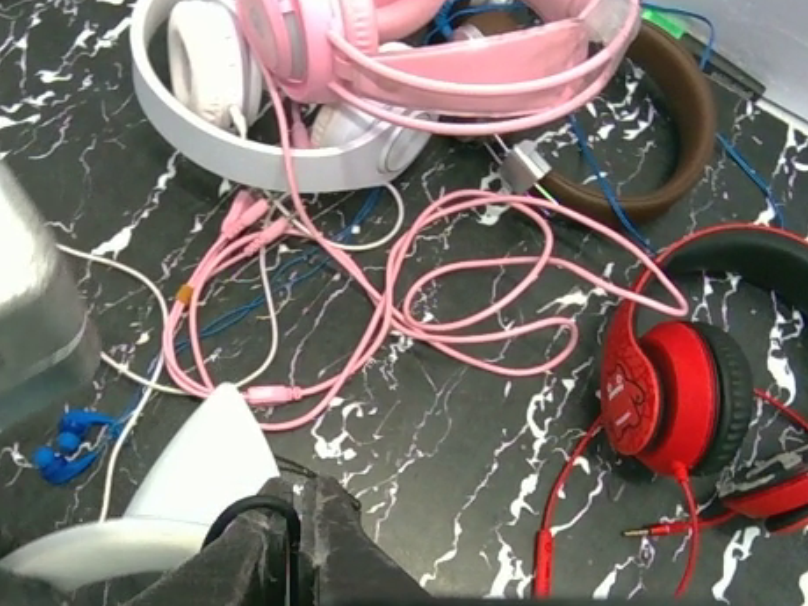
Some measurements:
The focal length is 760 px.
* **the pink headphones located at (410,20) lateral side relative to the gripper:** Right.
* **end effector approach offset of the red headphones located at (714,396):** 16.8 cm.
* **the red headphones located at (714,396) left or right of hand:** Right.
* **the white headphones located at (195,62) left or right of hand:** Left.
